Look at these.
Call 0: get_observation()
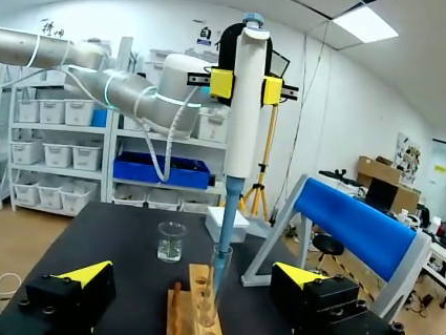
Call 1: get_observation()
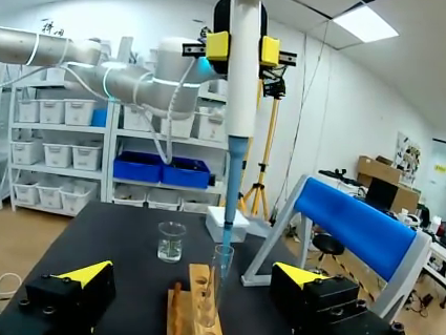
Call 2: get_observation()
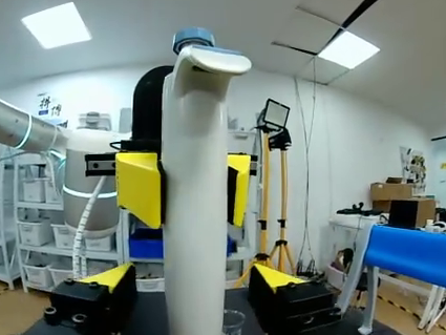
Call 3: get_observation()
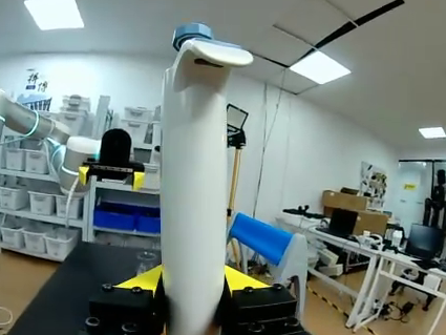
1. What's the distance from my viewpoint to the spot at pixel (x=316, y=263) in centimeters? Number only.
274
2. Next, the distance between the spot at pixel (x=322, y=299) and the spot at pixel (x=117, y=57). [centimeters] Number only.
382
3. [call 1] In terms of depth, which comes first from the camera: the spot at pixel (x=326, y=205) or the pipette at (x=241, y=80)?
pipette at (x=241, y=80)
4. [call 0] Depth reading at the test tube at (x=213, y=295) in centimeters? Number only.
23
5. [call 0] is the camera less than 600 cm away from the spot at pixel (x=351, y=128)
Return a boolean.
true
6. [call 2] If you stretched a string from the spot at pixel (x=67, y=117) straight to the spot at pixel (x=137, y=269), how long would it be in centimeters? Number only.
191
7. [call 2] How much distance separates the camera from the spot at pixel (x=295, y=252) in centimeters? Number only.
247
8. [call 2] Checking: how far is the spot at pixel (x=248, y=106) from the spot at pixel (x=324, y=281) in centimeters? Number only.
229
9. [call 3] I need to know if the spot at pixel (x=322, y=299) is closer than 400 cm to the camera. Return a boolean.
true
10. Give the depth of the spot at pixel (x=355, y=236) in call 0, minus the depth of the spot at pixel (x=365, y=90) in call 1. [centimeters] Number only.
-259
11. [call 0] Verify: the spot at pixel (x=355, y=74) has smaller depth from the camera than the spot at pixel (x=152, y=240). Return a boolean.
false
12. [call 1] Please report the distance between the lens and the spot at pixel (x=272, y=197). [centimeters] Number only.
275
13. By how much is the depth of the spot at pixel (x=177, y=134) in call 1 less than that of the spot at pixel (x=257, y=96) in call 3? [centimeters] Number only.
124
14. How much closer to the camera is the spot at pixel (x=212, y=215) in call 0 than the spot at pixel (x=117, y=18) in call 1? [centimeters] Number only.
126
